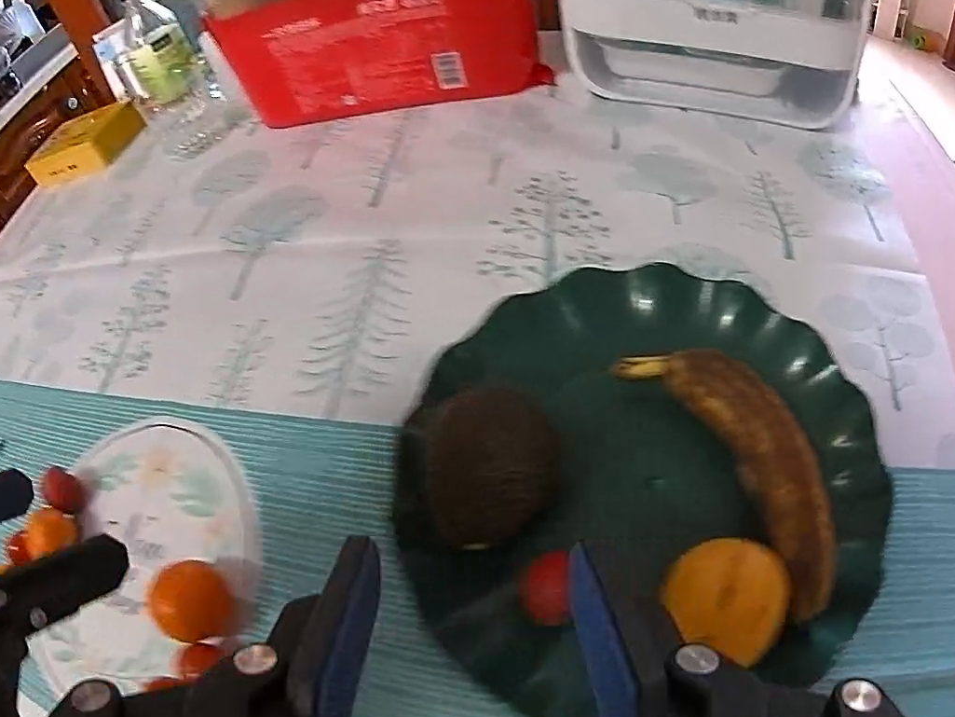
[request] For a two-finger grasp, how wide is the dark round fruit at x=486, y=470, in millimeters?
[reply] 61 mm
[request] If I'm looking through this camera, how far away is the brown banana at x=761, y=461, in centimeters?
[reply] 23 cm
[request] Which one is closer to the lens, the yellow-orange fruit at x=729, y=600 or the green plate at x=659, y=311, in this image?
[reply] the yellow-orange fruit
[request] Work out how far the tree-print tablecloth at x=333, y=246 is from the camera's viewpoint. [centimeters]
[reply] 40 cm
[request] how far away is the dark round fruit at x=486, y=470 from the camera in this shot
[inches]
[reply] 9 in
